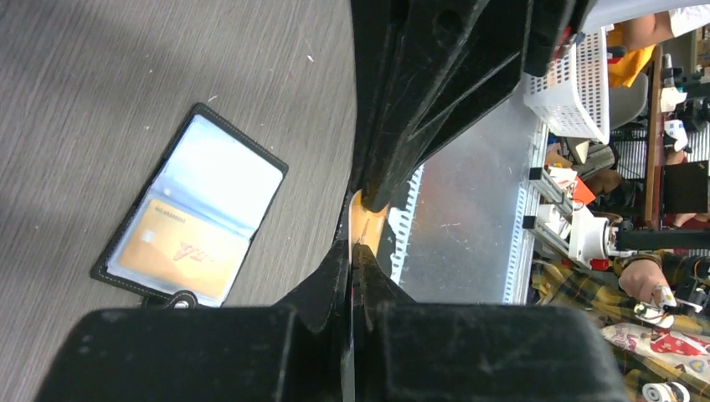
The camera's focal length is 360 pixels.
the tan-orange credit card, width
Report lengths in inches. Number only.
2.1

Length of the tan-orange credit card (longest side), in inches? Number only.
3.4

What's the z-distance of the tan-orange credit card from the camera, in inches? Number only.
11.5

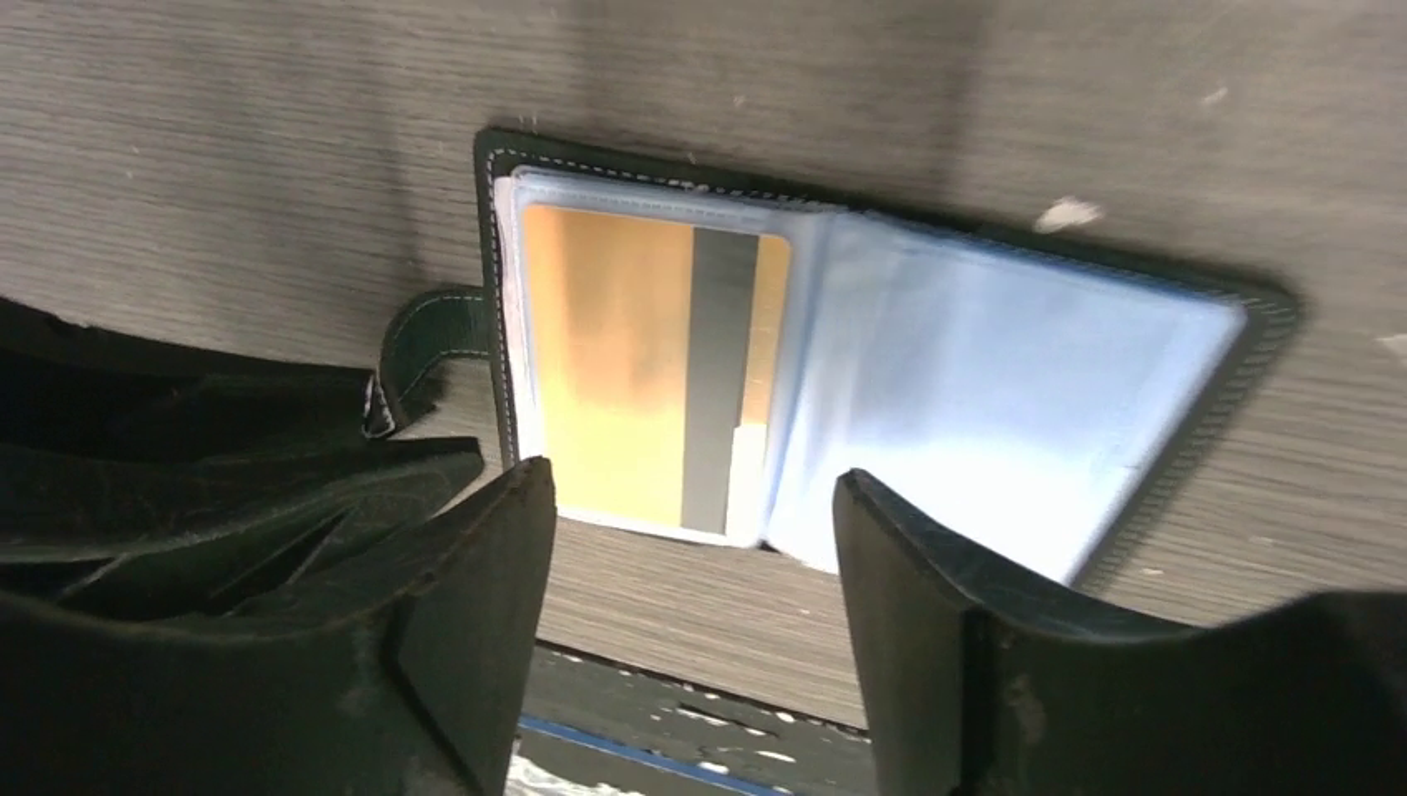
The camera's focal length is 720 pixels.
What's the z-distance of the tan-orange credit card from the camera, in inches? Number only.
5.9

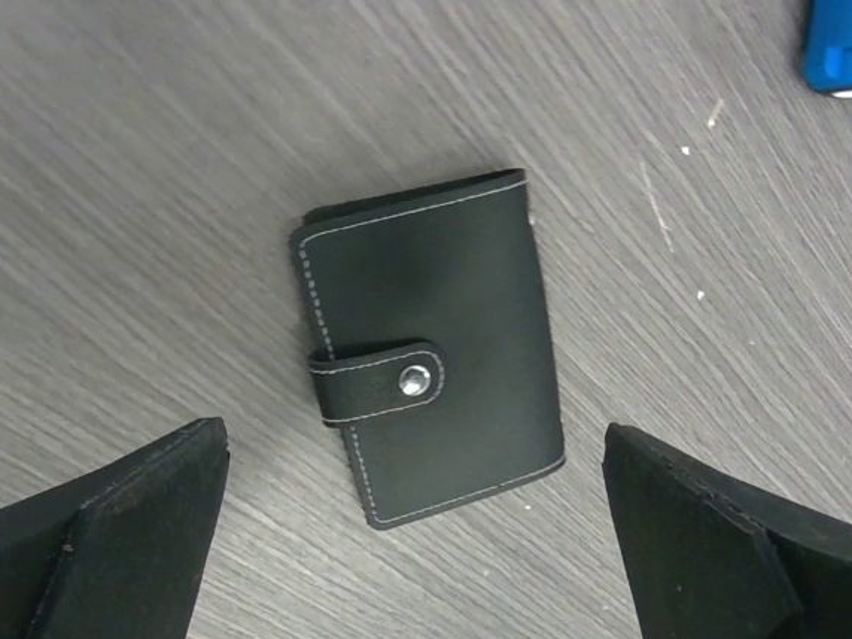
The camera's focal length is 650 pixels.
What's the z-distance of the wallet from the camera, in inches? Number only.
7.9

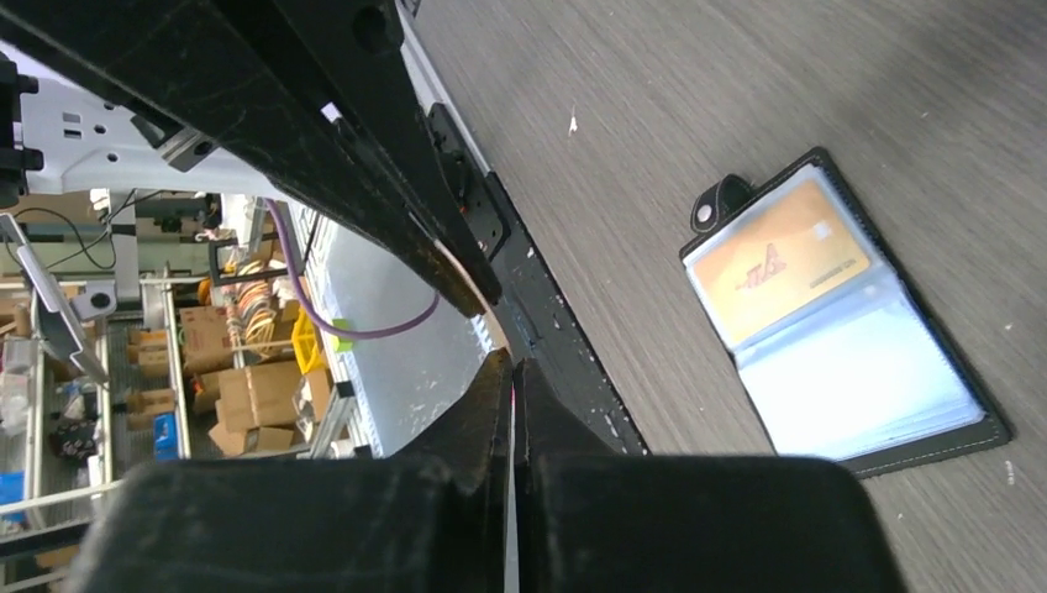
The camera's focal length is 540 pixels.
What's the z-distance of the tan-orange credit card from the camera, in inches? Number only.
11.1

